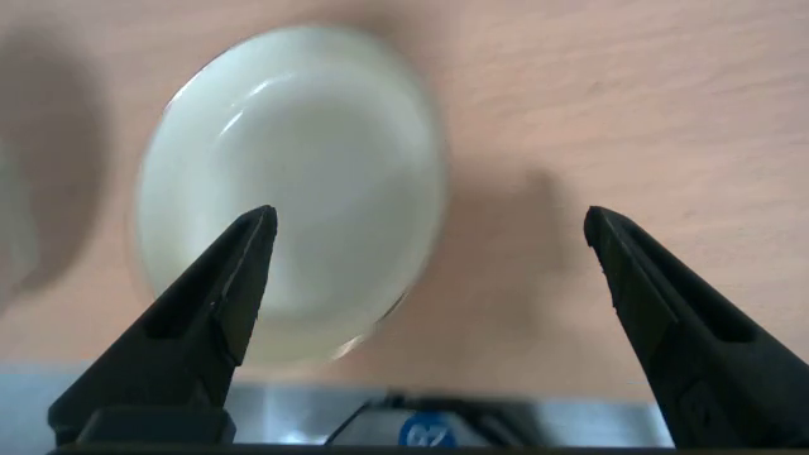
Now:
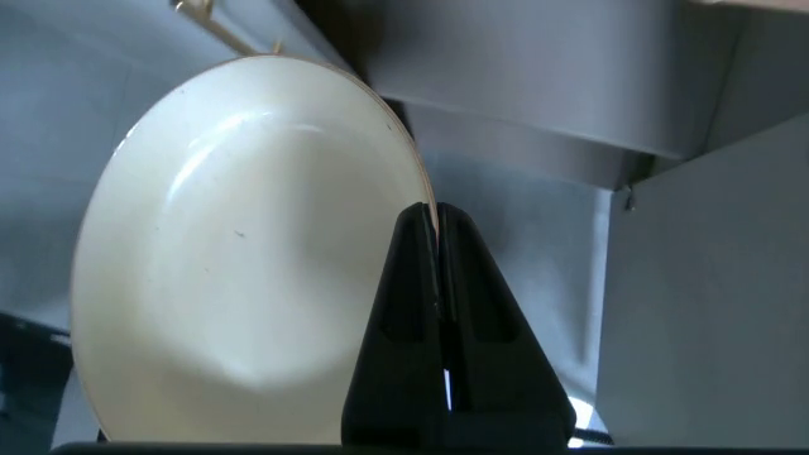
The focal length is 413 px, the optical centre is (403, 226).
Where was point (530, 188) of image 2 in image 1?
hidden
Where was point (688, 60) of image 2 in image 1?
hidden
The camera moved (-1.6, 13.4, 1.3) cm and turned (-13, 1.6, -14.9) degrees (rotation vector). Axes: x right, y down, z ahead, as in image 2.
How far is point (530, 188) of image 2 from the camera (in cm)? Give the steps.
Same point in image 1: hidden, so can't triangulate
Depth by eye ≈ 85.8 cm
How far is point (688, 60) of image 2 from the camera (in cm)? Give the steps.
Same point in image 1: hidden, so can't triangulate
Depth by eye ≈ 43.4 cm
